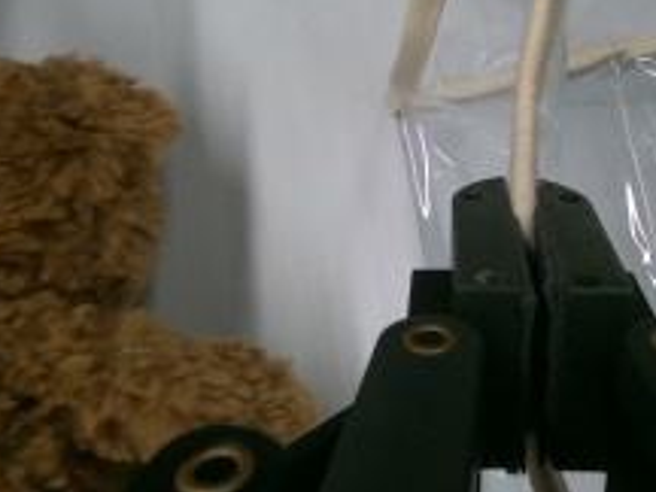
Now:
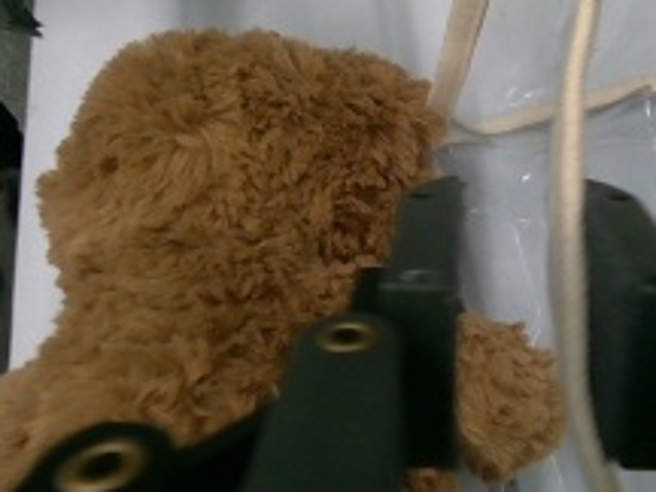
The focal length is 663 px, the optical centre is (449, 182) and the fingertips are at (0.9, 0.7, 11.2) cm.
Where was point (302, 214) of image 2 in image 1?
out of view
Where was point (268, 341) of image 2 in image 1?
out of view
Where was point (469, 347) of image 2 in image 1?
[140, 381]
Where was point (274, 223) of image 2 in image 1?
out of view
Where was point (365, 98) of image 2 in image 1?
[52, 120]
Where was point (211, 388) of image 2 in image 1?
out of view
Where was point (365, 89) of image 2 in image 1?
[55, 109]
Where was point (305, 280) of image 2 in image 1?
out of view
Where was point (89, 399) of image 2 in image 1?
out of view
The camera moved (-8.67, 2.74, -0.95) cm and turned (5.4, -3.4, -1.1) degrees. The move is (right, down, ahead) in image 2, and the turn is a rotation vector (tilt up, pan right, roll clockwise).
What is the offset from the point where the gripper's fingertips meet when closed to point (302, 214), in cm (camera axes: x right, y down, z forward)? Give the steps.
In image 1: out of view, so can't triangulate
Depth by eye ≈ 20.1 cm
Right of the camera = (x - centre x) × depth / focal length = (302 - 449) × 20.1 / 663 = -4.5 cm
Down from the camera = (y - centre y) × depth / focal length = (214 - 182) × 20.1 / 663 = 1.0 cm
Offset = (right, down, depth) - fingertips = (-4.5, 1.0, 20.1) - (0.9, 0.7, 11.2) = (-5.4, 0.3, 8.9) cm
If I closed now, would that point be between the fingertips? no
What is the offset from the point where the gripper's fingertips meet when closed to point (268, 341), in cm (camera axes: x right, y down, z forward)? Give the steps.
In image 1: out of view, so can't triangulate
Depth by eye ≈ 17.4 cm
Right of the camera = (x - centre x) × depth / focal length = (268 - 449) × 17.4 / 663 = -4.8 cm
Down from the camera = (y - centre y) × depth / focal length = (341 - 182) × 17.4 / 663 = 4.2 cm
Offset = (right, down, depth) - fingertips = (-4.8, 4.2, 17.4) - (0.9, 0.7, 11.2) = (-5.7, 3.5, 6.2) cm
If I closed now, would that point be between the fingertips? no
